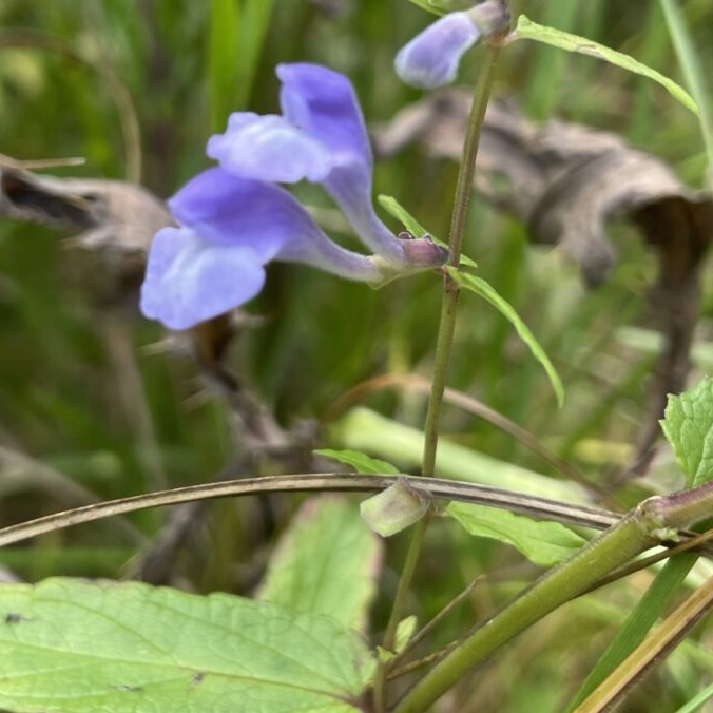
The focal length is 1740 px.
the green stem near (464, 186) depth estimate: 4 inches
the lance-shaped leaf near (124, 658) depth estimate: 4 inches
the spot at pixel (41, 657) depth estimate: 4 inches
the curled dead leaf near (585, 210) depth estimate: 5 inches
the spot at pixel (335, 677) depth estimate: 4 inches
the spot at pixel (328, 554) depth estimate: 5 inches
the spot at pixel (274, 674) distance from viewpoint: 4 inches
